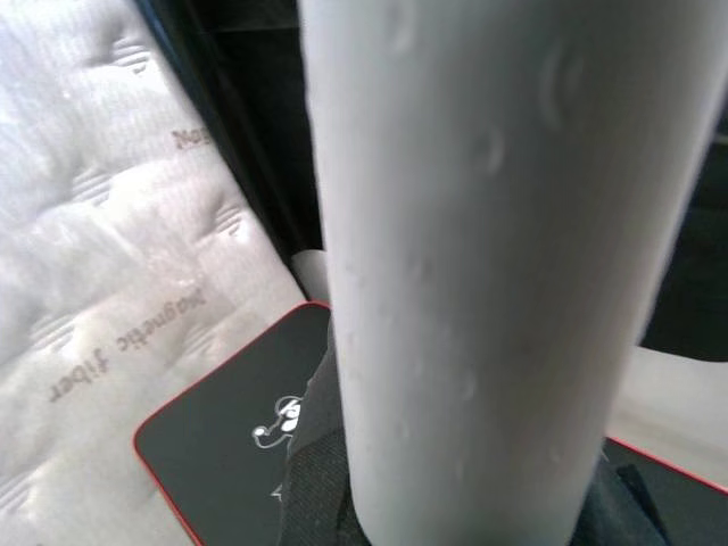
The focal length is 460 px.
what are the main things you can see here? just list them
pale rounded column, quilted fabric, dark mat, dark cloth
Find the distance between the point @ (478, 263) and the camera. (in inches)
1.7
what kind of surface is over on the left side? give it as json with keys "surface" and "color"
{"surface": "quilted fabric", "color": "off-white"}
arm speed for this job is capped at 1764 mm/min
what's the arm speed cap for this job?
the arm speed is capped at 1764 mm/min.
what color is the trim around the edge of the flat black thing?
red
